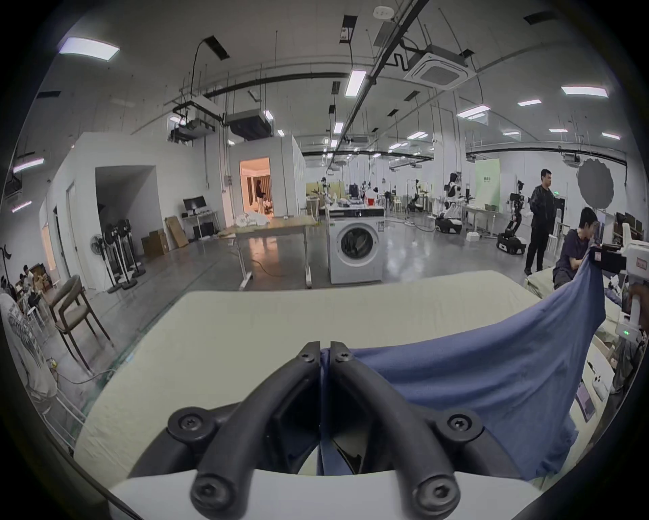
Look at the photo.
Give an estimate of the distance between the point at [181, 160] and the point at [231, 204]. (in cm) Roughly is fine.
243 cm.
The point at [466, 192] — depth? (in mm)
5297 mm.
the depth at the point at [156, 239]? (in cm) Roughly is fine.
369 cm.
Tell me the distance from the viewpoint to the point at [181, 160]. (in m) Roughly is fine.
4.20 m.
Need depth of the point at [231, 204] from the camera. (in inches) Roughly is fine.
243 in.
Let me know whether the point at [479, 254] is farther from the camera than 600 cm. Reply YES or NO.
NO.
